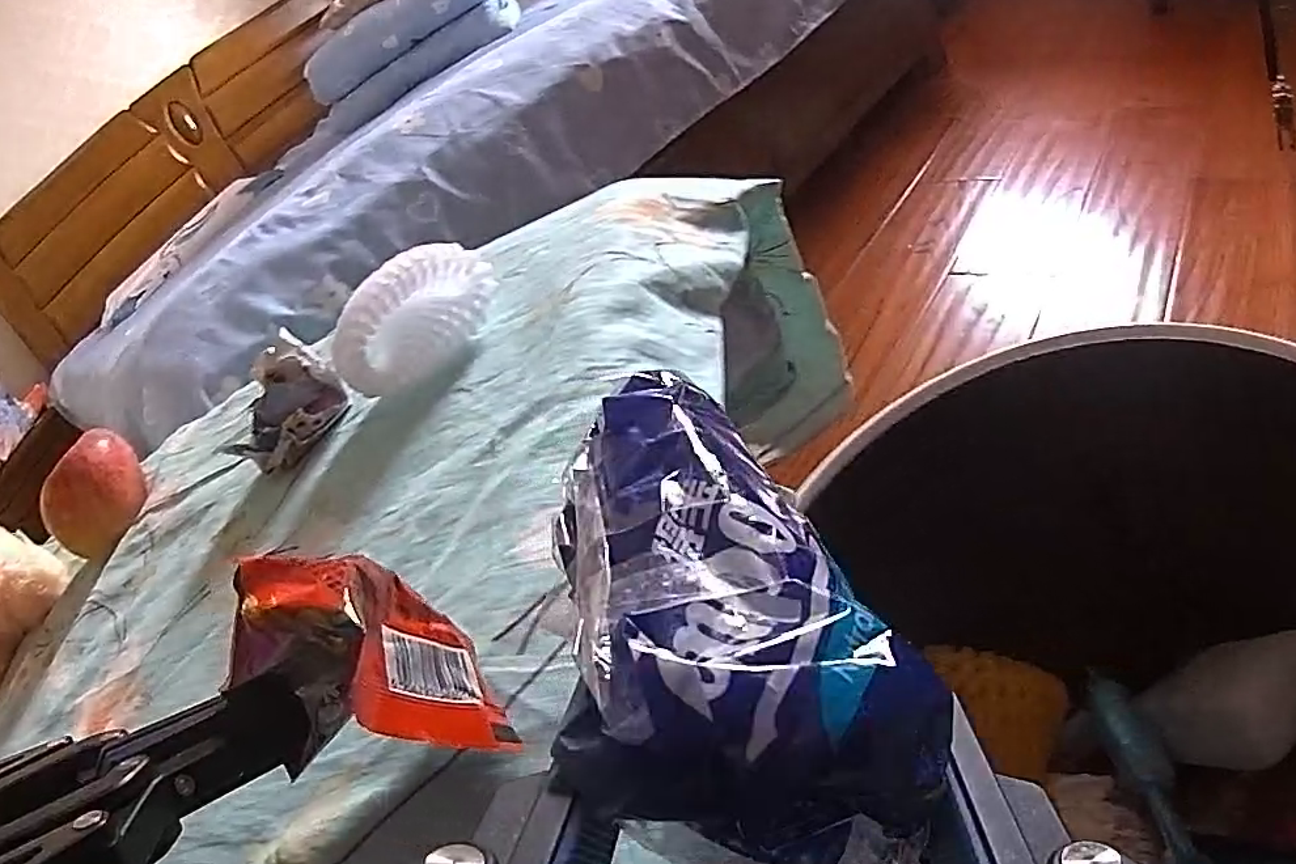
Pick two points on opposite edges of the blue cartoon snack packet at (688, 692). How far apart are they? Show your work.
Physical size ≈ 4.3 cm
Edge pixels: (574, 786), (838, 570)
Size in pixels = √((838 - 574)² + (786 - 570)²) = 341 px
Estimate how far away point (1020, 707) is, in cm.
25.3
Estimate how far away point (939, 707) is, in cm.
9.1
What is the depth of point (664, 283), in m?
0.34
